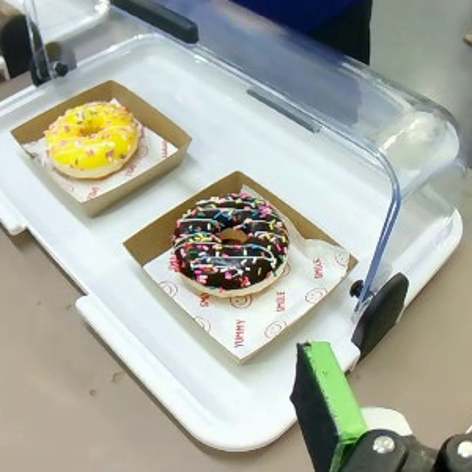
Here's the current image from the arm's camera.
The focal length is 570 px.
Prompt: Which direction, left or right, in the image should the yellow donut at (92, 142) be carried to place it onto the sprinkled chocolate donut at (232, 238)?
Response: right

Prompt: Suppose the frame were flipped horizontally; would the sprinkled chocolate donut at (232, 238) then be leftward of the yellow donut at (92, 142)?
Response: yes

